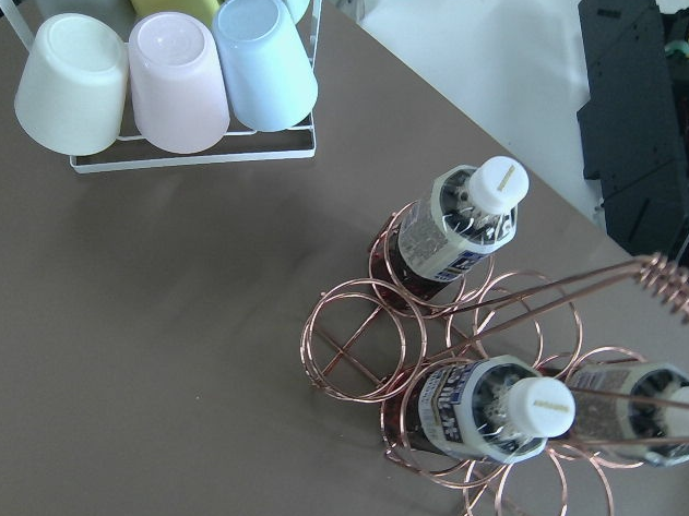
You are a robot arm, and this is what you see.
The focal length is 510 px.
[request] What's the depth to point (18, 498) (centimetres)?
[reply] 40.1
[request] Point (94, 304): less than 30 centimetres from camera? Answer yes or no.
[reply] no
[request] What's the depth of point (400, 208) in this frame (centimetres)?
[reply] 51.8
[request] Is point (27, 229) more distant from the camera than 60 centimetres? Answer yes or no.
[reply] no
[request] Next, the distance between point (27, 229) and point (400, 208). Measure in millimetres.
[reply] 349
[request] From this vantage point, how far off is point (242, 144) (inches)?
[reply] 19.9
